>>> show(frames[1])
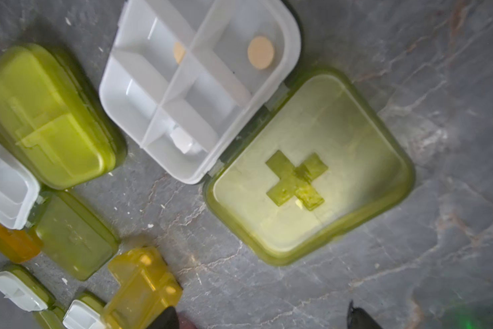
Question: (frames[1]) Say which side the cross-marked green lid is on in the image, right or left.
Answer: right

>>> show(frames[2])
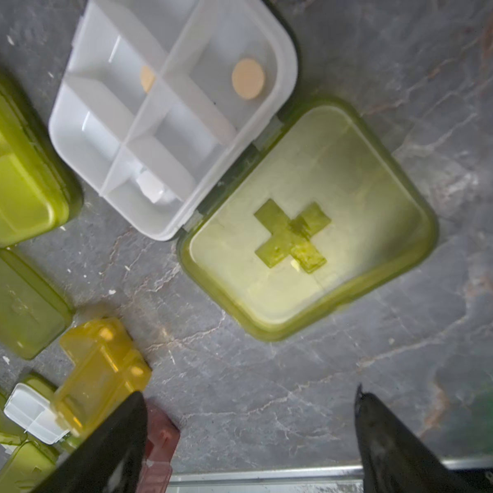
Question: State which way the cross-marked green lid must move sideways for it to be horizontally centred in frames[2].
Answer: left

